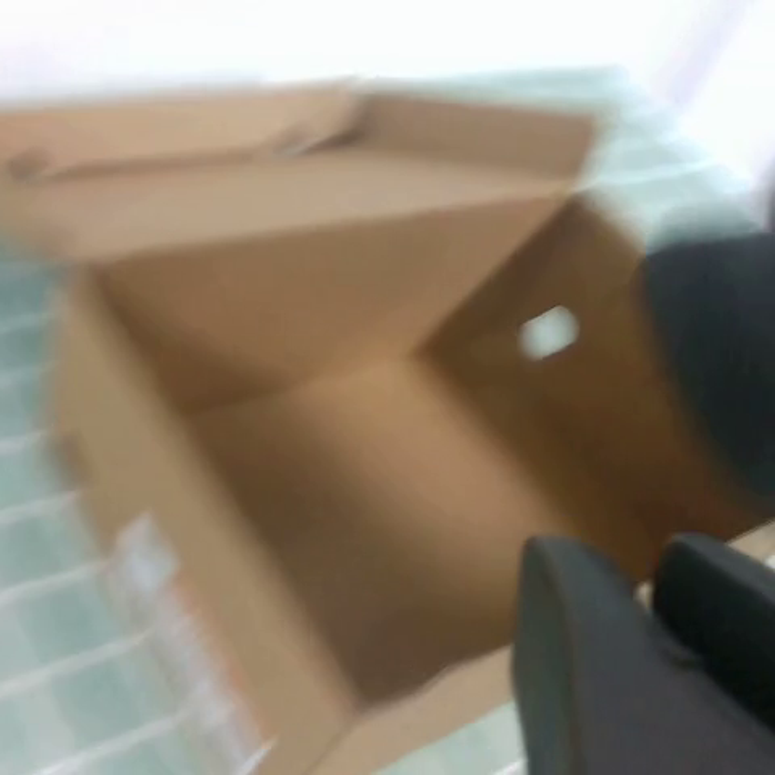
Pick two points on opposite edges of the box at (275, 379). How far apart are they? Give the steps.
Real size ≈ 30.9 cm
Endpoints: (76, 477), (604, 219)
Size in the image = √((604 - 76)² + (477 - 219)²) = 588 px
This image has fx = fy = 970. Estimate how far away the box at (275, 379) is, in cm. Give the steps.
Distance = focal length · real size / size in the image = 970 · 30.9 / 588 = 51.0 cm
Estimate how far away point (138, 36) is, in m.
0.643
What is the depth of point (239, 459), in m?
0.497
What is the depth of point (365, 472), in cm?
51.1
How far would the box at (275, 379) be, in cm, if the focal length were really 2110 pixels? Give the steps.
Distance = focal length · real size / size in the image = 2110 · 30.9 / 588 = 110.9 cm
